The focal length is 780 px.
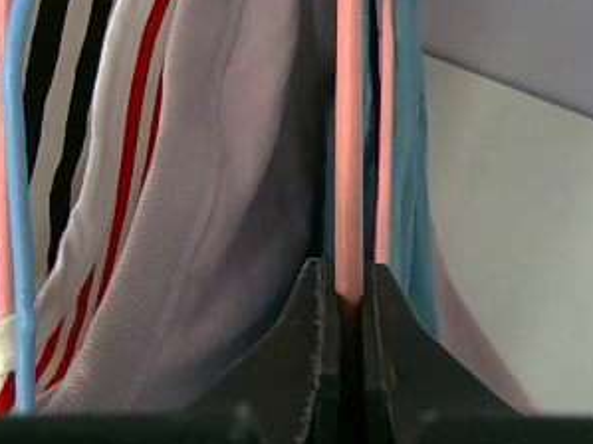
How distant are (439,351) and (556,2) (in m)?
0.43

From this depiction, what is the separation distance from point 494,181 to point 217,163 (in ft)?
1.24

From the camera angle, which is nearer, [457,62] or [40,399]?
[40,399]

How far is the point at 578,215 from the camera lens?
1.802ft

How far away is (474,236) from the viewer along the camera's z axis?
0.56m

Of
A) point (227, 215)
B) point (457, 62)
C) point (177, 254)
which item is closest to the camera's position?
point (177, 254)

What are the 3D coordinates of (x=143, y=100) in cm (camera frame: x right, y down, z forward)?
(-4.6, -3.7, 24.0)

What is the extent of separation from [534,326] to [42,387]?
40.5cm

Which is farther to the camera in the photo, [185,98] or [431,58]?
[431,58]

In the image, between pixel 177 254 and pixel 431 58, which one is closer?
pixel 177 254

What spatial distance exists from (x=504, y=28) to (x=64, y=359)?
16.72 inches

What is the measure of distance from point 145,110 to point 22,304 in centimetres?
7.6

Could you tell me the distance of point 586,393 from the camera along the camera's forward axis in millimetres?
508

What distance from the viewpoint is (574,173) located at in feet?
1.84

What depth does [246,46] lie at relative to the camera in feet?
0.83

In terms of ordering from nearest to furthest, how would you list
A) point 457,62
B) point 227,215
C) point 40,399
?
point 40,399 → point 227,215 → point 457,62

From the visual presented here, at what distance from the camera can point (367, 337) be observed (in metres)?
0.10

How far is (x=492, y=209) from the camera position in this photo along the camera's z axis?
0.56m

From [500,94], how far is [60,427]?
0.59 m

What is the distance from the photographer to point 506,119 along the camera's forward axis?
58.4cm

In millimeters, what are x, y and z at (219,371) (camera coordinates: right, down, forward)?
(-22, 43, 232)

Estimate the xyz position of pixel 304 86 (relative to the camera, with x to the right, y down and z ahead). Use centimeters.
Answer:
(0.3, -4.9, 27.7)

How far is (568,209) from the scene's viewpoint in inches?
21.74
